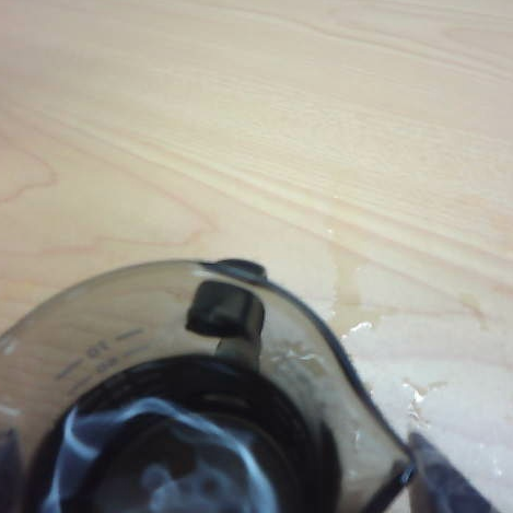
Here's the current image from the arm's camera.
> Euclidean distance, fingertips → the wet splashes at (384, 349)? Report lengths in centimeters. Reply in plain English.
The distance from the fingertips to the wet splashes at (384, 349) is 6.5 centimeters.
